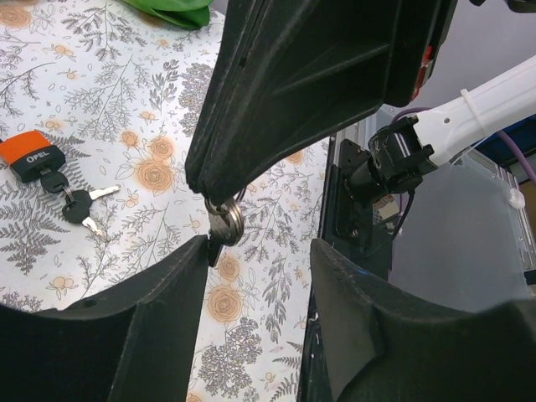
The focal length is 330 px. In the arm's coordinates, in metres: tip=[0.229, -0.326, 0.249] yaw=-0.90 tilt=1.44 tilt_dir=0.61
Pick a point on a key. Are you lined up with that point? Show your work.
Key: pixel (223, 226)
Where the gripper would land if lowered vertically: (158, 327)
Error right in the image ~ -0.023 m (measured parallel to the ground, though from here the point appears right of the landing spot)
Error up in the image ~ -0.005 m (measured parallel to the ground, though from here the point appears above the landing spot)
Image right, in the arm's axes = (cos(yaw), sin(yaw)) = (cos(-0.90), sin(-0.90)) = (0.622, -0.783)
Image up, in the arm's axes = (-sin(yaw), cos(yaw)) = (0.783, 0.622)
Move = error right * image right + error up * image up = -0.023 * (0.622, -0.783) + (-0.005) * (0.783, 0.622) = (-0.018, 0.015) m
Target = tip + move = (0.229, -0.326) + (-0.018, 0.015) = (0.211, -0.311) m
Length of the move = sqrt((-0.018)**2 + 0.015**2) = 0.023 m
Lined up (within 0.02 m)? 0.023 >= 0.02, so no
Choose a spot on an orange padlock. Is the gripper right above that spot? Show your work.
Orange padlock: pixel (29, 155)
Where the gripper would land if lowered vertically: (158, 327)
Error right in the image ~ -0.153 m
Error up in the image ~ 0.140 m
Image right, in the arm's axes = (cos(yaw), sin(yaw)) = (cos(-0.90), sin(-0.90)) = (0.622, -0.783)
Image up, in the arm's axes = (-sin(yaw), cos(yaw)) = (0.783, 0.622)
Move = error right * image right + error up * image up = -0.153 * (0.622, -0.783) + 0.140 * (0.783, 0.622) = (0.014, 0.207) m
Target = tip + move = (0.229, -0.326) + (0.014, 0.207) = (0.243, -0.119) m
Length of the move = sqrt(0.014**2 + 0.207**2) = 0.207 m
Lined up (within 0.02 m)? 0.207 >= 0.02, so no
